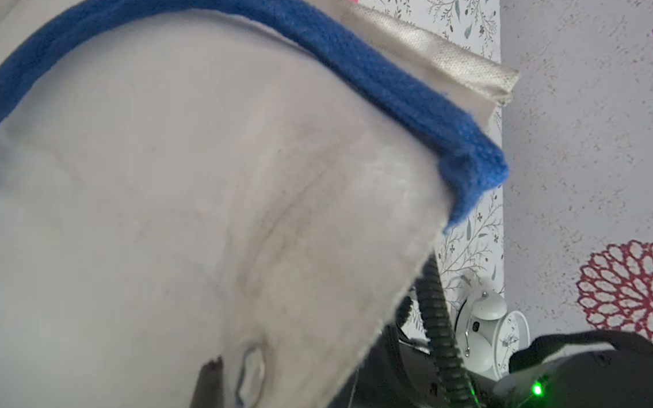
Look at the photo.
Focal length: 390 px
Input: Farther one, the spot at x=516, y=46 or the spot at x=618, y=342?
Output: spot at x=516, y=46
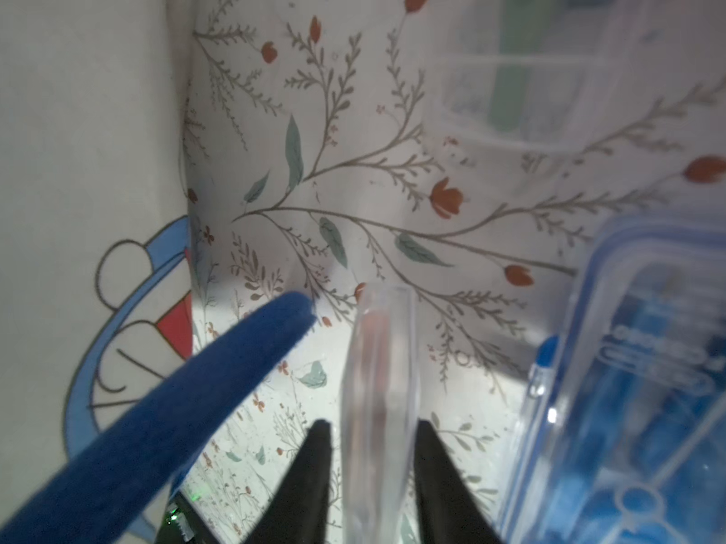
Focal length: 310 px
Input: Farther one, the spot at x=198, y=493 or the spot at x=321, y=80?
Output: spot at x=198, y=493
